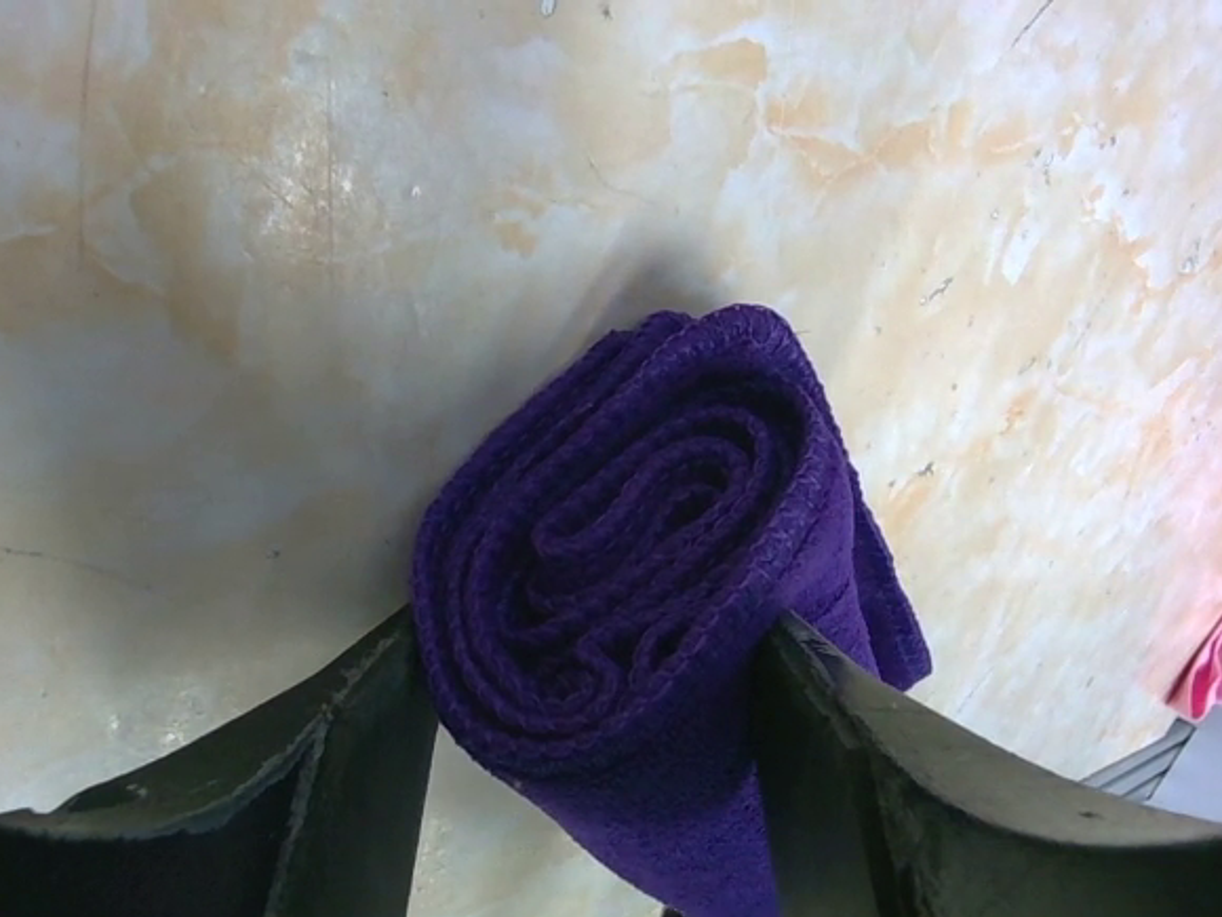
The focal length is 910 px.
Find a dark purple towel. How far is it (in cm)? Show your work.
Pixel: (649, 517)
Edge pixels: (544, 809), (841, 439)
Apparent span = √((841 - 544)² + (809 - 439)²) = 474 px
Real span ≈ 7.1 cm
Distance from the camera = focal length · real span / apparent span = 910 · 7.1 / 474 = 13.6 cm
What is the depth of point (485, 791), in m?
0.19
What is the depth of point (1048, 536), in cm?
32.1
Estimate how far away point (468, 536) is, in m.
0.14
